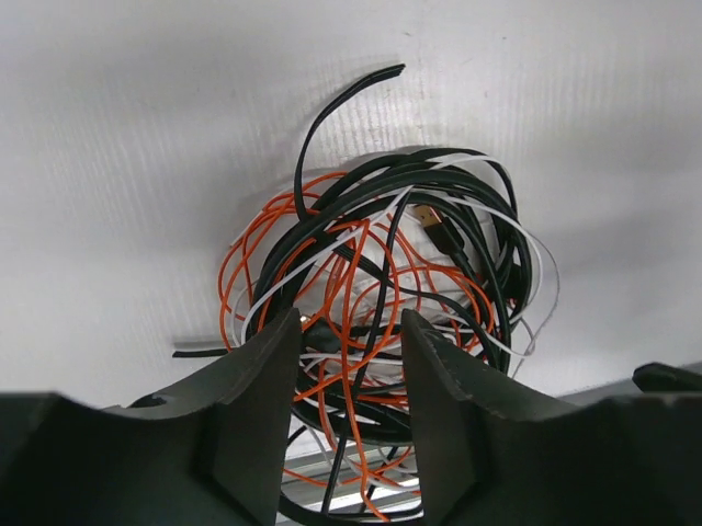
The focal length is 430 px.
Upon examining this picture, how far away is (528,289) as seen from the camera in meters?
0.23

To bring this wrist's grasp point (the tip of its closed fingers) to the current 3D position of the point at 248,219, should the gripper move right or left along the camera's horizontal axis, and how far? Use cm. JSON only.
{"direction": "left", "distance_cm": 4.3}

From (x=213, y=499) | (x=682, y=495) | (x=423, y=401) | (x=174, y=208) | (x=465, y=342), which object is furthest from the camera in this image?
(x=465, y=342)

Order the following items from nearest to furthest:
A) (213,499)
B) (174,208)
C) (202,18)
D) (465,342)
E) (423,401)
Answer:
(213,499)
(423,401)
(202,18)
(174,208)
(465,342)

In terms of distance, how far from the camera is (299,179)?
18.8 centimetres

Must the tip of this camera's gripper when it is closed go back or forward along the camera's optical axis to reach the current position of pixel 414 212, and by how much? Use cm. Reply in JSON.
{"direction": "forward", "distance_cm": 7.0}

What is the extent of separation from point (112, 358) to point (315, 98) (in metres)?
0.17

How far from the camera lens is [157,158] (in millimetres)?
201

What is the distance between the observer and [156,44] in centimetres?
18.6

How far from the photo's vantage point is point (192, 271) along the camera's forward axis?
0.723 feet

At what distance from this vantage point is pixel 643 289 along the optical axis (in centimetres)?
25.4

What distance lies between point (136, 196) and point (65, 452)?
19.0 cm

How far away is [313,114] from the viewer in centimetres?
20.2

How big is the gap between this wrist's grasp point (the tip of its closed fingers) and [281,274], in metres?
0.05

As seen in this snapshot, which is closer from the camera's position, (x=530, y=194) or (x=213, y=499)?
(x=213, y=499)

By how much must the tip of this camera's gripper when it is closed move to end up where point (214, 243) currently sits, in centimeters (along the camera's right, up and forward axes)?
(-6.0, 3.3, 6.8)

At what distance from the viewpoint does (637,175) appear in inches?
8.99

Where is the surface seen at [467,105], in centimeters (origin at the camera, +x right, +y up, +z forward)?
(6.4, 8.3, 20.8)

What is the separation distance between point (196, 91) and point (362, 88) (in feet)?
0.25

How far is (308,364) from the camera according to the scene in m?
0.22

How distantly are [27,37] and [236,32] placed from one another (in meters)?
0.08

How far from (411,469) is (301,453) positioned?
77mm

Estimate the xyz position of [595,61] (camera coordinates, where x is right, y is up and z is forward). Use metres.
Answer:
(0.128, 0.106, 0.207)

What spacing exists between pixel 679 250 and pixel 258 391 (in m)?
0.27

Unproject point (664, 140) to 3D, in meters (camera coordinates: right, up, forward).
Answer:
(0.176, 0.072, 0.223)

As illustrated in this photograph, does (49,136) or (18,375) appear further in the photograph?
(18,375)

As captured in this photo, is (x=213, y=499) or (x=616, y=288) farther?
(x=616, y=288)
